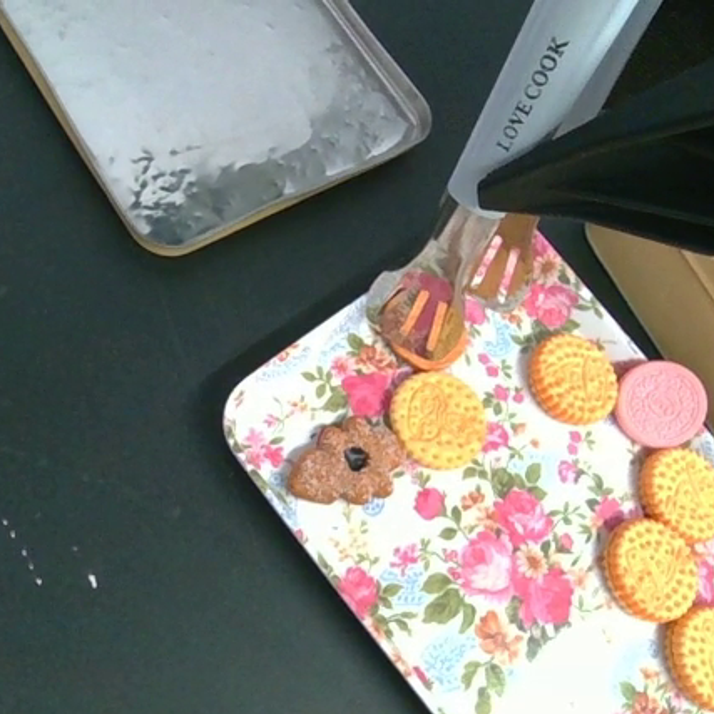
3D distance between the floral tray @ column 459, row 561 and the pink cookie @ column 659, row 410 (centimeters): 14.0
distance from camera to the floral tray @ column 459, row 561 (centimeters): 32.6
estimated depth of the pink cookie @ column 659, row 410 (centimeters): 36.8
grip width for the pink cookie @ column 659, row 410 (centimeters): 4.5
